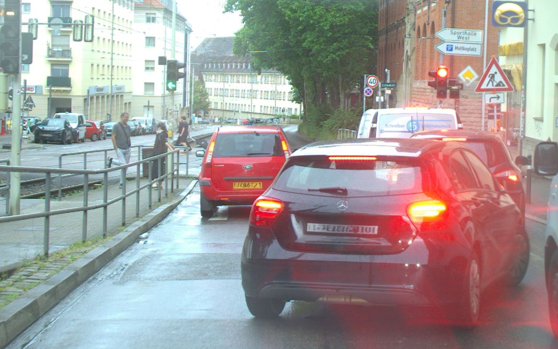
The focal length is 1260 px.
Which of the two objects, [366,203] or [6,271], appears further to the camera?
[6,271]

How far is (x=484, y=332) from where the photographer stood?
9264 millimetres

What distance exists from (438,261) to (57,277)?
12.5 ft

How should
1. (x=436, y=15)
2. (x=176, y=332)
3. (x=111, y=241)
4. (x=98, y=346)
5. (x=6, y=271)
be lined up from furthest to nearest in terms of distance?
(x=436, y=15), (x=111, y=241), (x=6, y=271), (x=176, y=332), (x=98, y=346)

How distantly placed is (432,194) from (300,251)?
3.37 feet

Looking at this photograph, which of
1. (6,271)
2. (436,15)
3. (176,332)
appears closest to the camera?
(176,332)

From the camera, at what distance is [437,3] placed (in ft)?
212

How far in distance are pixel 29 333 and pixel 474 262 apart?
3.24 m

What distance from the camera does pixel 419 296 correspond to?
8943 millimetres

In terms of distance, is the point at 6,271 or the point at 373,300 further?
the point at 6,271

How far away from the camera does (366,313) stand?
9.05 metres

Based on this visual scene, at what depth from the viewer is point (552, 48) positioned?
1289 inches

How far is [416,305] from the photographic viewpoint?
8.92 metres

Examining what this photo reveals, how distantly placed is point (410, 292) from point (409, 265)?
0.19 metres

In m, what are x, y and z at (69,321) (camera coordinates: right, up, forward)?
(-1.62, -1.13, 9.78)

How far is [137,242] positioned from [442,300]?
7353 millimetres

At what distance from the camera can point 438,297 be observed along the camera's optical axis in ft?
29.4

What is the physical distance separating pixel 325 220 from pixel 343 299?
604mm

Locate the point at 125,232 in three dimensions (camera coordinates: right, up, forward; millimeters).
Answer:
(-2061, -780, 16930)

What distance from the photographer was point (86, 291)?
11467 mm

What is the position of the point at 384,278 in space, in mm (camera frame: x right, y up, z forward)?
(746, -733, 8972)

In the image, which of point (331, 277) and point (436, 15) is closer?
point (331, 277)

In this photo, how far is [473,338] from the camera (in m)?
9.08
